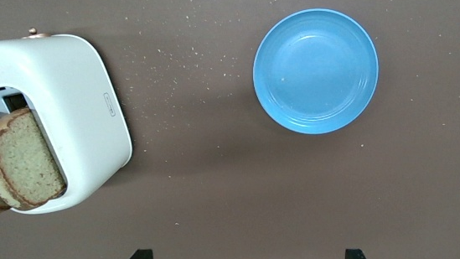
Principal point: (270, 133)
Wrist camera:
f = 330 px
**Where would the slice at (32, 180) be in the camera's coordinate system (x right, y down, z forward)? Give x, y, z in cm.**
-27.6, 5.4, 37.2

